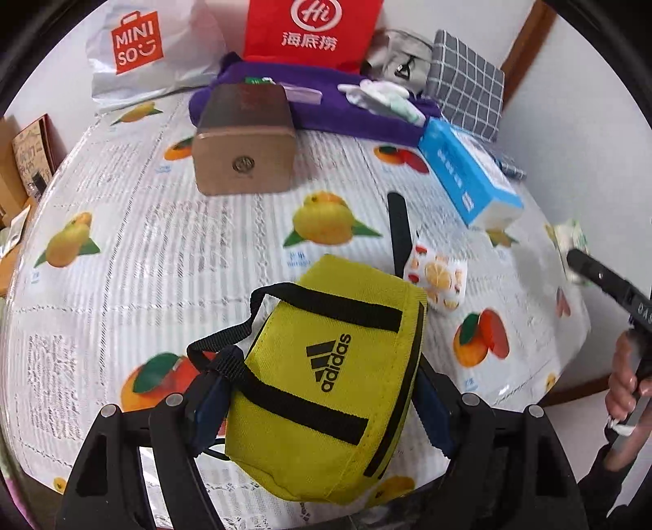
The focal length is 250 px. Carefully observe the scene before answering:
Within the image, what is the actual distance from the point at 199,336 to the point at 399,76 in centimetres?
55.3

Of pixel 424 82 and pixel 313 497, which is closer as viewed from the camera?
pixel 313 497

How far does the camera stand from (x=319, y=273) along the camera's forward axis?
0.389ft

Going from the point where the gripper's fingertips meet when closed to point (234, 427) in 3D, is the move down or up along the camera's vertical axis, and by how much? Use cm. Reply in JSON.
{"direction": "down", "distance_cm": 2.2}

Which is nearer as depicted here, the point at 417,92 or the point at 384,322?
the point at 384,322

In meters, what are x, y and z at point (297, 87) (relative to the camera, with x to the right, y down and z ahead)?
(-0.040, -0.318, 0.314)

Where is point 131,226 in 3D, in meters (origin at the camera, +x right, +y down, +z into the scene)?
(-0.159, -0.047, 0.161)

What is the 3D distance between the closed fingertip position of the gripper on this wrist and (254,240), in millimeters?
97

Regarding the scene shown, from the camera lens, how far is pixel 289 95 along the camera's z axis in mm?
285

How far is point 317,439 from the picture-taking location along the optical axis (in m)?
0.08

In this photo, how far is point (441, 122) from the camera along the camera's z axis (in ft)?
0.86

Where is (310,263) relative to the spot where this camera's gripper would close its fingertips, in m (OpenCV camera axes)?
(-0.008, -0.049, 0.052)

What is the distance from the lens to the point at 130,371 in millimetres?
118

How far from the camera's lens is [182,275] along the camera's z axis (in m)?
0.15

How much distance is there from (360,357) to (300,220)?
5.41 inches

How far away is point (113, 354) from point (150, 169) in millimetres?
182

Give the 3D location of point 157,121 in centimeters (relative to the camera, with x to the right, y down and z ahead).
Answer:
(-22.0, -21.6, 22.9)

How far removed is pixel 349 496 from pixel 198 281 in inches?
6.00

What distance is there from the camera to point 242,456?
0.07 metres

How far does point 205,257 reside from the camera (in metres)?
0.17

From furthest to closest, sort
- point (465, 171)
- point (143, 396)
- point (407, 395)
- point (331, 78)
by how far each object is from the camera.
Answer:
point (331, 78) > point (465, 171) > point (143, 396) > point (407, 395)

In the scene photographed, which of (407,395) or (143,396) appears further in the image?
(143,396)

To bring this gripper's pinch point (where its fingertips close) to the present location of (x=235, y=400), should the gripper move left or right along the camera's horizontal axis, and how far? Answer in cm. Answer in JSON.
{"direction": "left", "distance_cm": 3.4}

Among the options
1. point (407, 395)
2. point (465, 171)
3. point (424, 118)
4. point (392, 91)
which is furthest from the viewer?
point (424, 118)

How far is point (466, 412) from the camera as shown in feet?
0.20

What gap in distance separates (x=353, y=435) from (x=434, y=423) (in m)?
0.03
